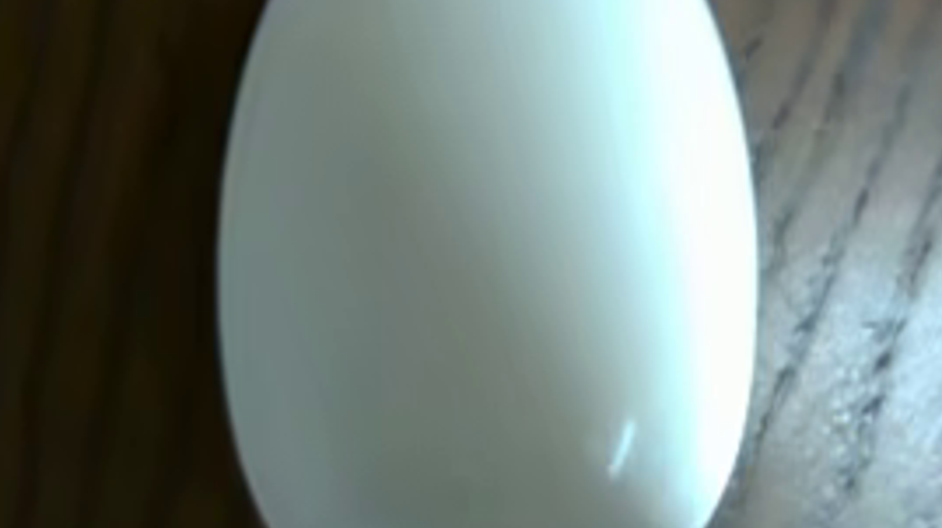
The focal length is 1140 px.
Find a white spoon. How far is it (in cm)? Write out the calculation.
Location: (488, 229)
Opposite edges: (229, 388), (747, 388)
Span in pixels = 747 - 229 = 518 px
True span ~ 3.6 cm
Distance = focal length * true span / span in pixels = 1140 * 3.6 / 518 = 7.9 cm
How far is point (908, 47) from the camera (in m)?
0.076
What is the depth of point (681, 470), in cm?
8.1
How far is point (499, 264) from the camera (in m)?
0.075
